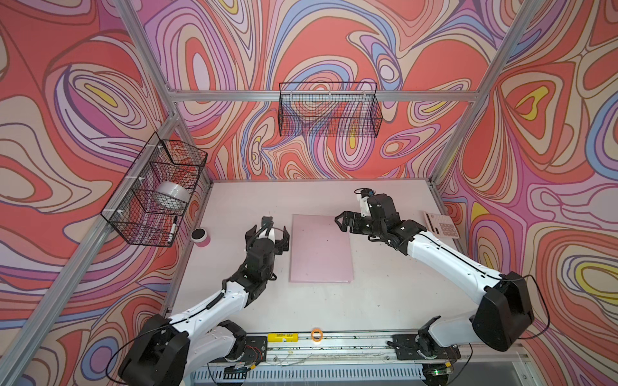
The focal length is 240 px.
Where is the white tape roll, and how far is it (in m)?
(168, 188), 0.765 m
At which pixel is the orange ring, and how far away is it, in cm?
(315, 330), 77.9 cm
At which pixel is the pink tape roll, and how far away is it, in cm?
(199, 235), 95.6 cm
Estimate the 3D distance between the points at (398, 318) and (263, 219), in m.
0.59
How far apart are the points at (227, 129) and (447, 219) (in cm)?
107.5
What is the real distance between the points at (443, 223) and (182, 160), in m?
1.17
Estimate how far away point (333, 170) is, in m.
1.24
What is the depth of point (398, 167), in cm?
124.1
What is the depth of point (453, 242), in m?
1.01
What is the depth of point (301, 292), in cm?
86.9
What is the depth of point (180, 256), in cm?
100.9
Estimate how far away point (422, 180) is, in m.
1.28
